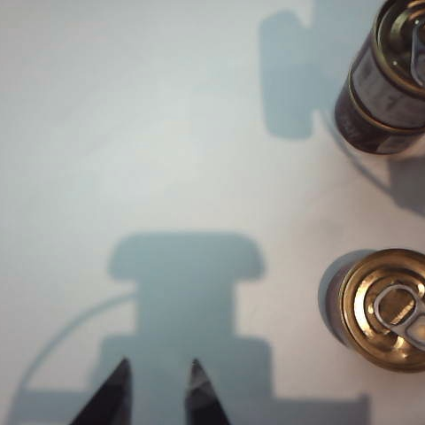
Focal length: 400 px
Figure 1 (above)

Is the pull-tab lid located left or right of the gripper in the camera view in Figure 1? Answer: Right.
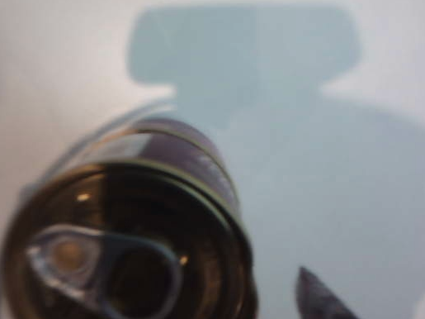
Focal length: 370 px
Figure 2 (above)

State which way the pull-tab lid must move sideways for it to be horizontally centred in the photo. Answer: Right.
